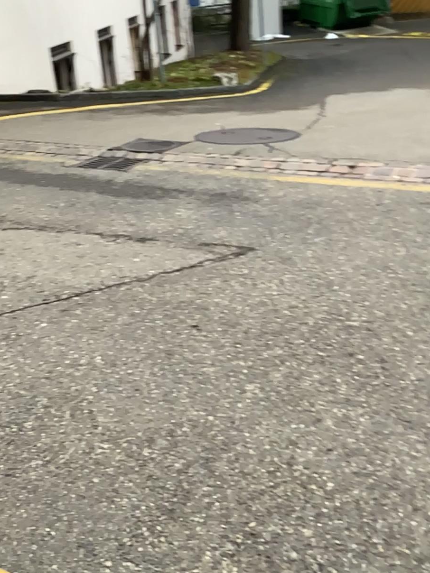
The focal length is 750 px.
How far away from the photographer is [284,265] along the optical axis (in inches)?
155

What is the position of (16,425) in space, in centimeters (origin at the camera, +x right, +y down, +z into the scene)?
(-70, 49, 265)

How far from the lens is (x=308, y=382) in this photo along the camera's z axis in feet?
9.37

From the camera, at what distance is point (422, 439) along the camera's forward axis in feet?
8.22

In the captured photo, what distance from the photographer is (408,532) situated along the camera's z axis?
2111 mm

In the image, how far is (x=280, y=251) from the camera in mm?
4135

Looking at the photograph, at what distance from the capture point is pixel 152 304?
11.6 ft

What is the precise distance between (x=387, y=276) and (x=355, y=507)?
1.75 m

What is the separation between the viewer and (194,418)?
2.65m

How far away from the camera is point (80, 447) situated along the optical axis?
2.52m

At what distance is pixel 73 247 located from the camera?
169 inches

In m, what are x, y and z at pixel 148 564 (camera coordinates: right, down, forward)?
(-0.18, 0.74, 2.02)

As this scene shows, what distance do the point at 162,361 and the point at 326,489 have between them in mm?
972

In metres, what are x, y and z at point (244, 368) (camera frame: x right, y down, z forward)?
(0.12, 0.32, 2.96)
